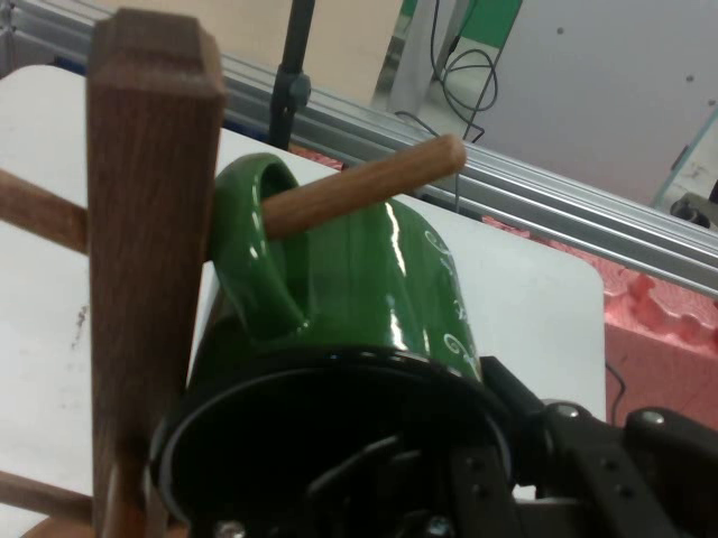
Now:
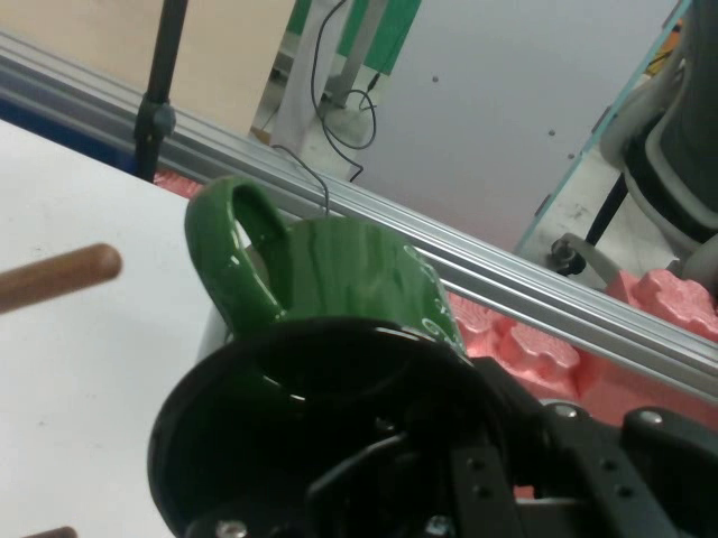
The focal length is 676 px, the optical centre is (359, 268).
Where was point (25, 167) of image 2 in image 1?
hidden
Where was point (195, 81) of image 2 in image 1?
[318, 54]
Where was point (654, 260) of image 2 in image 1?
out of view
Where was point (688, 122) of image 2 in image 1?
out of view
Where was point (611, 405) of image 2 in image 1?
out of view
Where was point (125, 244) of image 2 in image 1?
hidden
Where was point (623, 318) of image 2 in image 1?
out of view
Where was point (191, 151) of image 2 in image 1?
[318, 124]
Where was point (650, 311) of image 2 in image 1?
out of view
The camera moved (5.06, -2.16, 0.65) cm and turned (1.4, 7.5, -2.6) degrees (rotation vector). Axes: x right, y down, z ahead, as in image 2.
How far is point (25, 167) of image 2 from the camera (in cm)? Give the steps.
Same point in image 1: hidden, so can't triangulate
Depth by eye ≈ 60.5 cm
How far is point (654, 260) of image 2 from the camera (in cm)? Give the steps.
Same point in image 1: out of view, so can't triangulate
Depth by eye ≈ 213.9 cm
